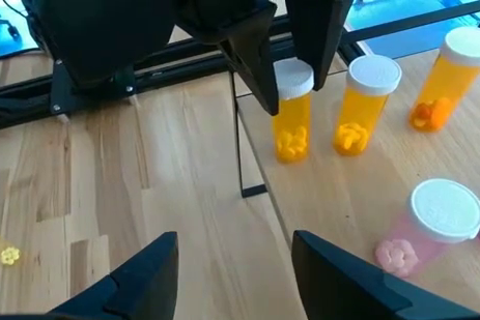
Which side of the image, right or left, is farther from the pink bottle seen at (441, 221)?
left

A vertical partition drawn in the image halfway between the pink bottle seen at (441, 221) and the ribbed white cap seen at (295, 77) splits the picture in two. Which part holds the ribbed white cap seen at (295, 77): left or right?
left

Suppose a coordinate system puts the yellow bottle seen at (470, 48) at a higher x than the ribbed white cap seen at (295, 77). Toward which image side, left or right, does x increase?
right

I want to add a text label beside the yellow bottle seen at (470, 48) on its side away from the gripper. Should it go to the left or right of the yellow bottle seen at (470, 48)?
right

